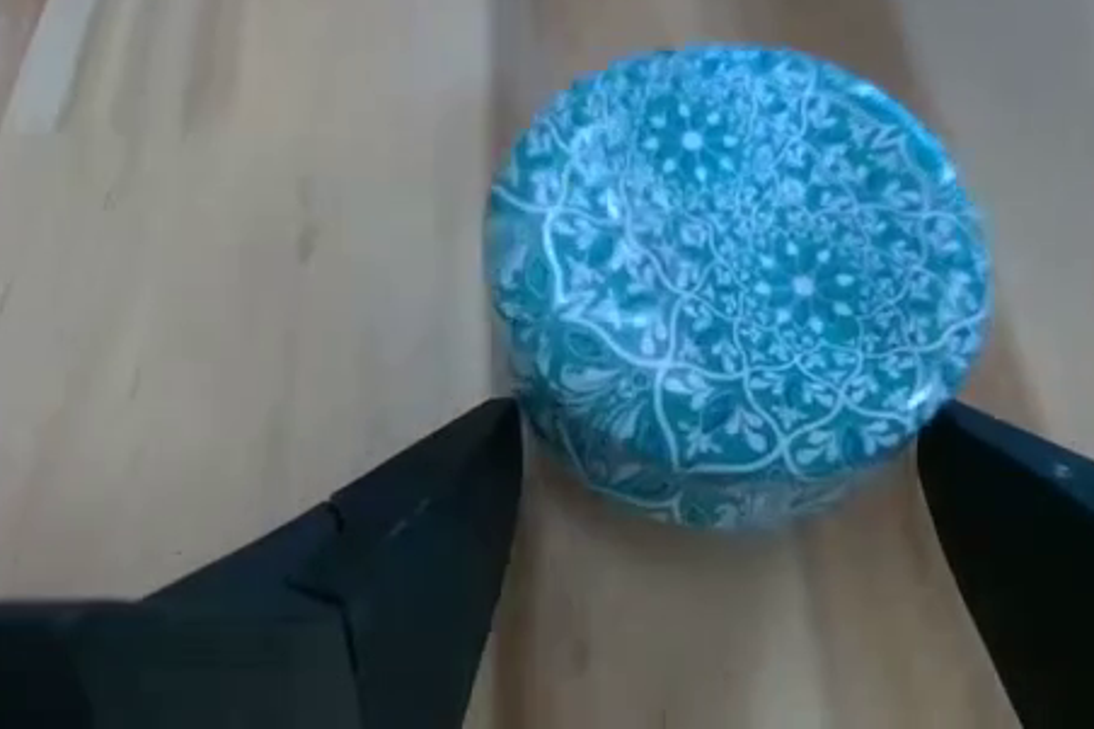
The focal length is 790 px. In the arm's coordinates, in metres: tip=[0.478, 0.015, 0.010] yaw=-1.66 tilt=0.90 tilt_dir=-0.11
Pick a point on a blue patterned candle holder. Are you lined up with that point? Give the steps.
Blue patterned candle holder: at (734, 272)
Going straight down, the gripper lands at: (737, 432)
Gap right in the image ~ -0.003 m
Gap up in the image ~ 0.009 m
Image right, in the arm's axes = (cos(yaw), sin(yaw)) = (cos(-1.66), sin(-1.66)) = (-0.089, -0.996)
Image up, in the arm's axes = (-sin(yaw), cos(yaw)) = (0.996, -0.089)
Move = gap right * image right + gap up * image up = -0.003 * (-0.089, -0.996) + 0.009 * (0.996, -0.089) = (0.009, 0.002) m
New position = tip + move = (0.478, 0.015) + (0.009, 0.002) = (0.487, 0.017) m
Distance to move = sqrt(0.009**2 + 0.002**2) = 0.009 m
Lined up (within 0.02 m)? 0.009 < 0.02, so yes
